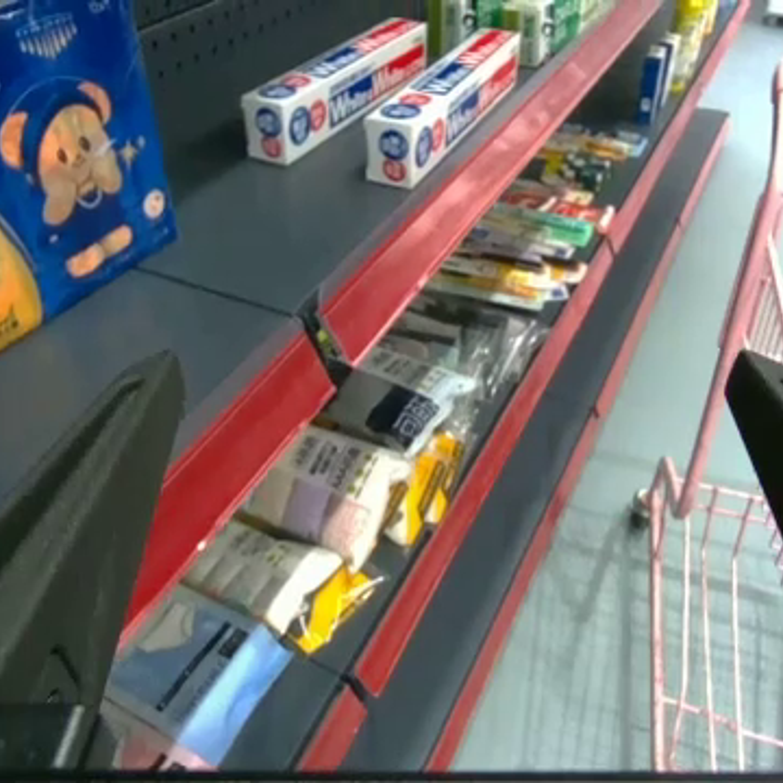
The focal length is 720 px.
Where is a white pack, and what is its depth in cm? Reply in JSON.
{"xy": [423, 120], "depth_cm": 45.9}
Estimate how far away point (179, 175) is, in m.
0.513
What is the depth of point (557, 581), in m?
1.281
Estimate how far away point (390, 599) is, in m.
0.727
